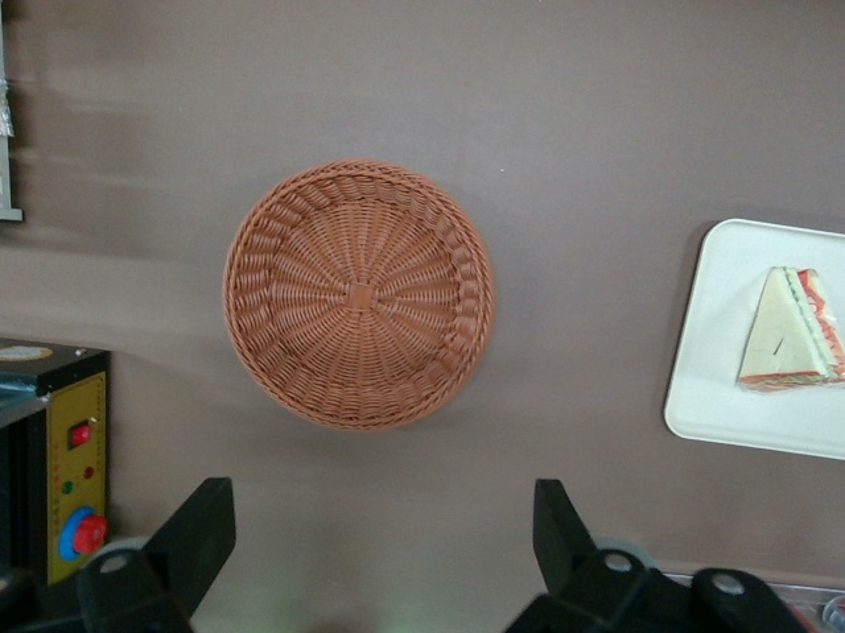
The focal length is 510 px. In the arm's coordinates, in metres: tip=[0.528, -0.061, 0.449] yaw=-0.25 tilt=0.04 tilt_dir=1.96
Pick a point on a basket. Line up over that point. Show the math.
Basket: pixel (359, 293)
Where the gripper would land: (421, 317)
Offset right in the picture ≈ -0.071 m
Offset up in the picture ≈ 0.029 m
Picture right, in the arm's axes = (cos(yaw), sin(yaw)) = (cos(-0.25), sin(-0.25)) = (0.969, -0.247)
Picture up, in the arm's axes = (-sin(yaw), cos(yaw)) = (0.247, 0.969)
Move = offset right × picture right + offset up × picture up = -0.071 × (0.969, -0.247) + 0.029 × (0.247, 0.969) = (-0.062, 0.046) m
Target = tip + move = (0.528, -0.061) + (-0.062, 0.046) = (0.466, -0.015) m
Length of the move = √((-0.062)² + 0.046²) = 0.077 m
Lined up already (within 0.02 m)? 0.077 ≥ 0.02, so no
